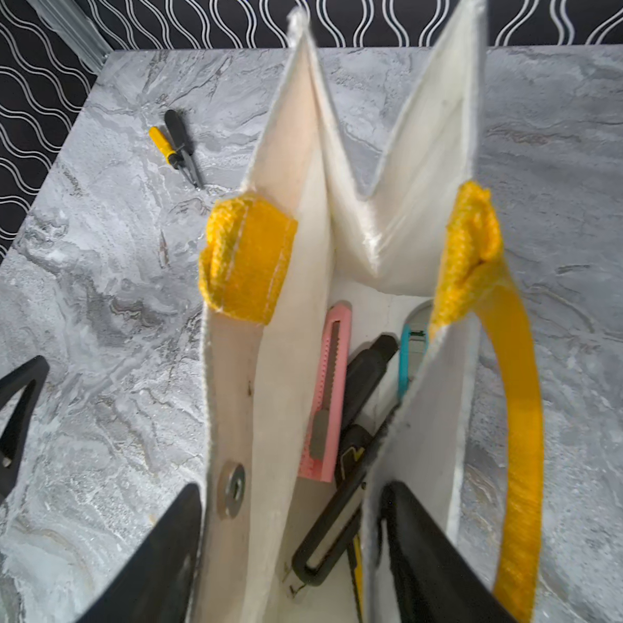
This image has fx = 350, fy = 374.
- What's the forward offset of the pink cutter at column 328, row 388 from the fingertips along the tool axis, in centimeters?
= 15.6
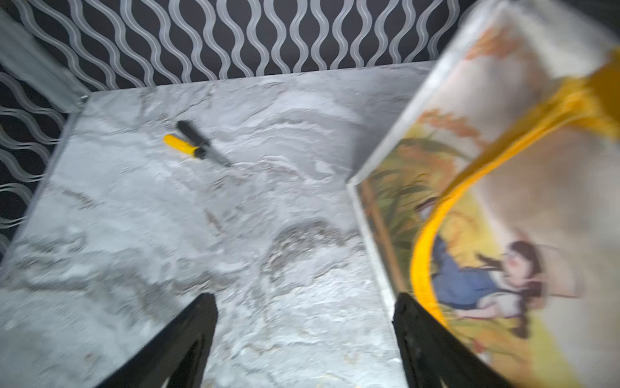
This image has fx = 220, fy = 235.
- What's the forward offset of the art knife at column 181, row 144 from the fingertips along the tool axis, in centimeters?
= 29.2
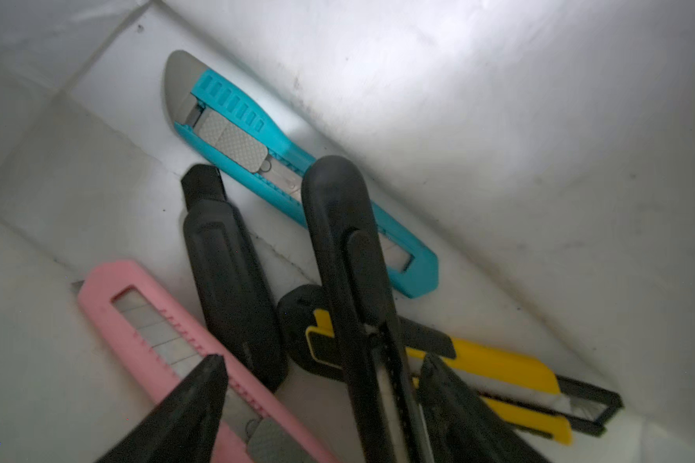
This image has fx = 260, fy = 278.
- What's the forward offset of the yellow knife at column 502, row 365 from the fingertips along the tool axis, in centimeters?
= 1.9
